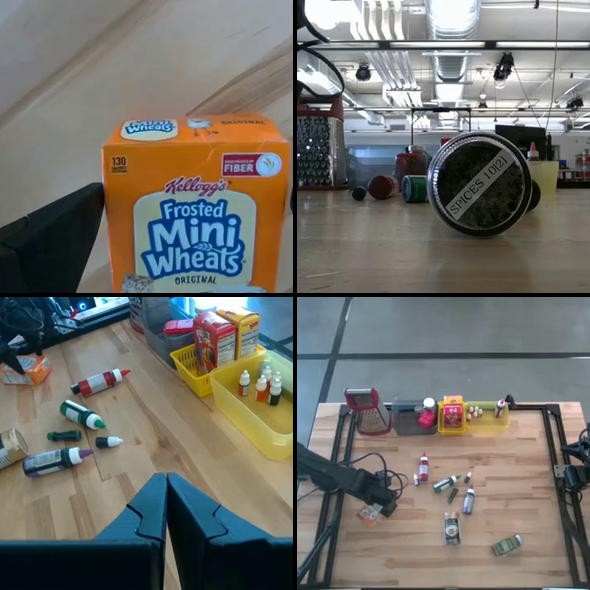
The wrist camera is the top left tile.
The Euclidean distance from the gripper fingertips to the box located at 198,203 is 1 centimeter.
